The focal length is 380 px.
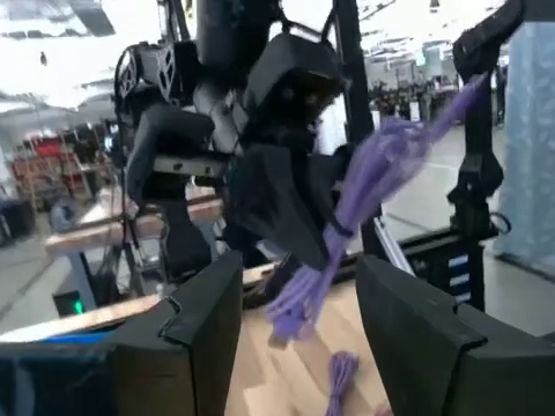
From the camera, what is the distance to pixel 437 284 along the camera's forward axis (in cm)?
77.8

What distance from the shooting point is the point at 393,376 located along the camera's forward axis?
84 millimetres

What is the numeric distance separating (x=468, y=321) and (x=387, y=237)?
666 millimetres

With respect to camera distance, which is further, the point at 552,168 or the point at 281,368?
the point at 552,168

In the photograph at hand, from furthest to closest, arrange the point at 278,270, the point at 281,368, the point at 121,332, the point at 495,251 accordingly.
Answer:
1. the point at 495,251
2. the point at 278,270
3. the point at 281,368
4. the point at 121,332

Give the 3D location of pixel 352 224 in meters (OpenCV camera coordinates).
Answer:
(0.039, 0.009, 0.197)

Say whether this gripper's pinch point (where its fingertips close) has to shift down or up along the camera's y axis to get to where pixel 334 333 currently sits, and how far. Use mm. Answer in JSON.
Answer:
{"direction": "down", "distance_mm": 173}

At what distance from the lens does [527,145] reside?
2.374 metres

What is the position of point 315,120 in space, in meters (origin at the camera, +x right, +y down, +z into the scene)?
(0.026, -0.061, 0.264)

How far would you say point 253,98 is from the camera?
0.800 feet

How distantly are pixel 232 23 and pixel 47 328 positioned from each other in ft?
2.484

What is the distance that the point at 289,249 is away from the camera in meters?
0.223

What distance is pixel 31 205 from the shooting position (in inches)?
175.30

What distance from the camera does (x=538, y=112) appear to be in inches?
89.79

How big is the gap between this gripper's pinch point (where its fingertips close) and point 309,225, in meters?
0.106

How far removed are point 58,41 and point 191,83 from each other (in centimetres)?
487.7

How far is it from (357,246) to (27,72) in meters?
4.834

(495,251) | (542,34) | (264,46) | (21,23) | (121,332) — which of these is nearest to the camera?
(121,332)

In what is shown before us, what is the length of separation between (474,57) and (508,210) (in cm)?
228.6

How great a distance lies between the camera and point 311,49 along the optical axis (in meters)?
0.236

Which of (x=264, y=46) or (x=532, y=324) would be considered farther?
(x=532, y=324)

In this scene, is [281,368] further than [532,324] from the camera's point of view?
No

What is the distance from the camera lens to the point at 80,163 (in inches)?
174.73

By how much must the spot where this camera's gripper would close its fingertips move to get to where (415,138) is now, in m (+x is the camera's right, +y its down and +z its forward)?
(0.058, -0.053, 0.070)

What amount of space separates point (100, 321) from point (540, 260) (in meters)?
2.692

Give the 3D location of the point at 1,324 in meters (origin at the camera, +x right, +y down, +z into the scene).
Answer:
(-2.128, 0.897, 2.801)

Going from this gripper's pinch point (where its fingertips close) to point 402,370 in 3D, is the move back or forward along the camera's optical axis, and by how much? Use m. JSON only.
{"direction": "back", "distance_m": 0.030}
